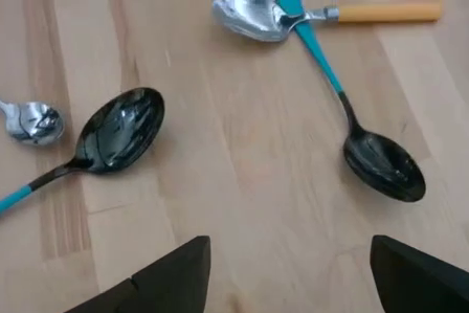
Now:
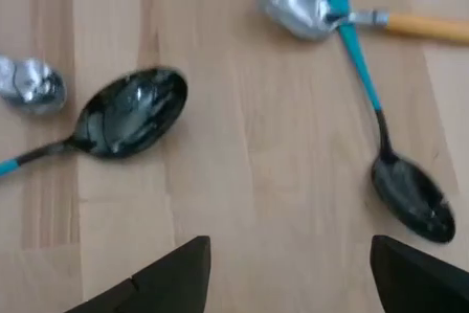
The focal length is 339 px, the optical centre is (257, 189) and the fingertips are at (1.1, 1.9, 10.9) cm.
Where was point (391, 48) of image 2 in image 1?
[346, 38]
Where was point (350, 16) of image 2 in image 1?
[305, 16]
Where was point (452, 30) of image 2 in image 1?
[403, 12]
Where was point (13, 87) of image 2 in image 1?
[19, 126]
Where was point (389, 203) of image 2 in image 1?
[363, 174]
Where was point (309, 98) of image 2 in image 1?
[277, 94]
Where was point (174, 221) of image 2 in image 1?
[171, 219]
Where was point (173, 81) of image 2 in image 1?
[149, 97]
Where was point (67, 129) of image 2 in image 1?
[69, 153]
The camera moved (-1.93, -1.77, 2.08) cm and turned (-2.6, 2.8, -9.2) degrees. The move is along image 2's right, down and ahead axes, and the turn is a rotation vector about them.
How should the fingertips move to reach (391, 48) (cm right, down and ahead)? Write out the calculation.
Same point in image 1: (346, 38)
Lens distortion: small
With the camera's turn undone = (346, 38) rotated by (2.6, -2.8, 9.2) degrees = (354, 37)
Disparity in x = 354 - 391 = -37 px
Pixels from centre = 354 - 257 = 97 px
Depth = (focal length * move right - pixels from centre * move ahead) / disparity = (339 * (-1.93) - 97 * 2.08) / (-37) = (-654.27 - 201.76) / (-37) = -856.03 / (-37) = 23.1 cm
Right of the camera = (x - centre x) * depth / focal length = (391 - 257) * 23.1 / 339 = 9.1 cm
Down from the camera = (y - centre y) * depth / focal length = (48 - 189) * 23.1 / 339 = -9.6 cm
Offset = (right, down, depth) - fingertips = (9.1, -9.6, 23.1) - (1.1, 1.9, 10.9) = (8.0, -11.5, 12.2) cm
Between the fingers? no
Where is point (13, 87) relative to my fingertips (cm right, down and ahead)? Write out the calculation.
Same point in image 1: (19, 126)
Lens distortion: small
With the camera's turn undone = (19, 126) rotated by (2.6, -2.8, 9.2) degrees = (6, 67)
Disparity in y = 67 - 87 = -20 px
Pixels from centre = 67 - 189 = -122 px
Depth = (focal length * move down - pixels from centre * move ahead) / disparity = (339 * (-1.77) - (-122) * 2.08) / (-20) = (-600.03 - (-253.76)) / (-20) = -346.27 / (-20) = 17.3 cm
Right of the camera ≈ -12.7 cm
Down from the camera ≈ -5.3 cm
Offset = (right, down, depth) - fingertips = (-12.7, -5.3, 17.3) - (1.1, 1.9, 10.9) = (-13.8, -7.2, 6.4) cm
Between the fingers? no
